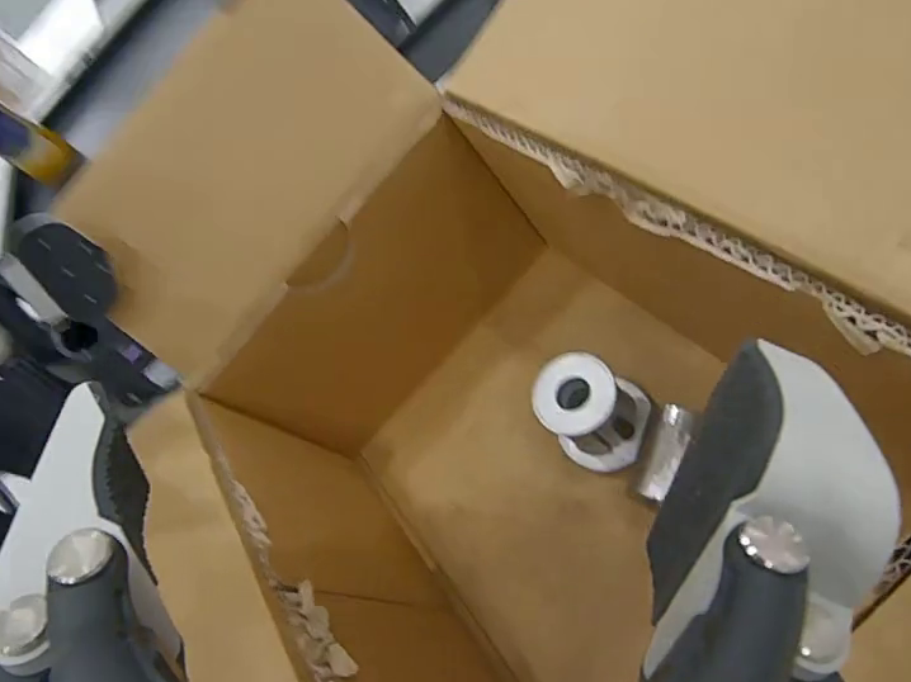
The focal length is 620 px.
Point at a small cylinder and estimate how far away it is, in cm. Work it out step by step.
Location: (657, 451)
Opposite edges: (645, 499), (681, 407)
Size in the image = sqrt((681 - 645)^2 + (499 - 407)^2) = 99 px
Actual size ≈ 5.3 cm
Depth = focal length * actual size / size in the image = 620 * 5.3 / 99 = 33.2 cm
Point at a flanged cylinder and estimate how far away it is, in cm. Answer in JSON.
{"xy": [586, 410], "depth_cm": 31.5}
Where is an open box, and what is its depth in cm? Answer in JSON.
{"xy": [852, 133], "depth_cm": 19.7}
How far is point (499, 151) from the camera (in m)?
0.339
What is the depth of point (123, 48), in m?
0.817
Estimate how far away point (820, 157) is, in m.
0.202
